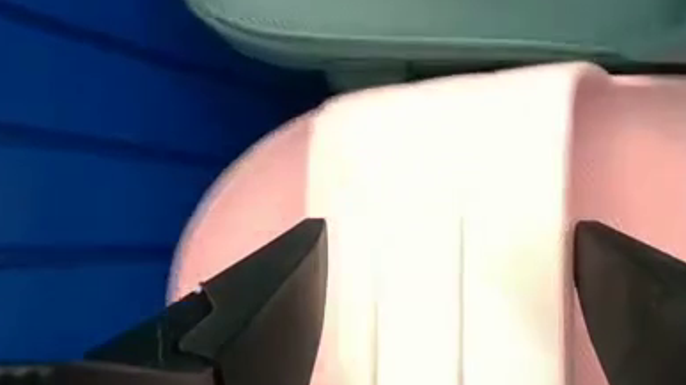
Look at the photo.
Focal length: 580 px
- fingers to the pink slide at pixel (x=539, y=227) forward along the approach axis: 6 mm
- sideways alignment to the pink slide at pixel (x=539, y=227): right 18 mm
